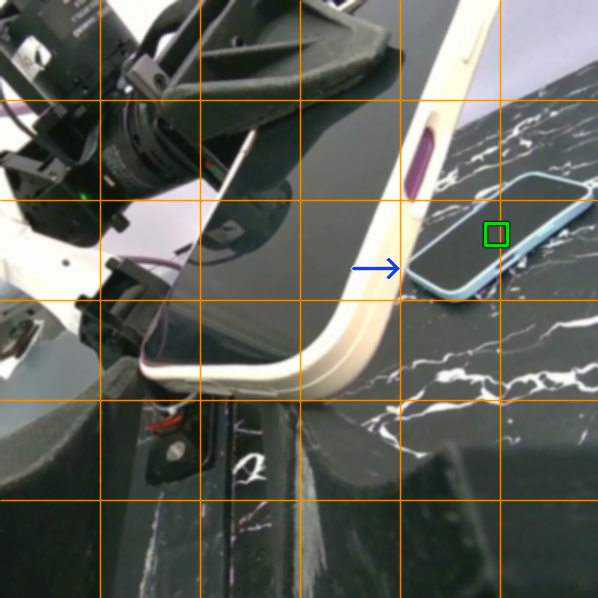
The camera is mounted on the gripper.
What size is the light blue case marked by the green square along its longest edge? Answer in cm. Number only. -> 15.6
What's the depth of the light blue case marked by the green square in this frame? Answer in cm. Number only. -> 45.7
